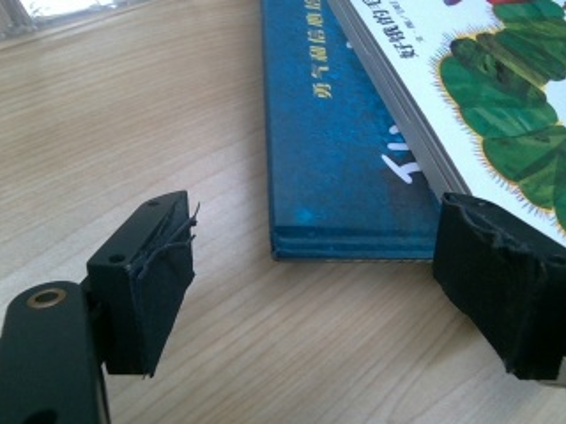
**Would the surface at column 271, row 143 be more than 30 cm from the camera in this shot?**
nope

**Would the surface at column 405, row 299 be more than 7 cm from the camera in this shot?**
yep

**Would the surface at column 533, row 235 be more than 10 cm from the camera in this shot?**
nope

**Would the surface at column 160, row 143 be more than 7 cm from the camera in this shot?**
yep

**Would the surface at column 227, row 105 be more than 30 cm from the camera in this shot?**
nope

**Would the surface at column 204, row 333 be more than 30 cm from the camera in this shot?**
nope

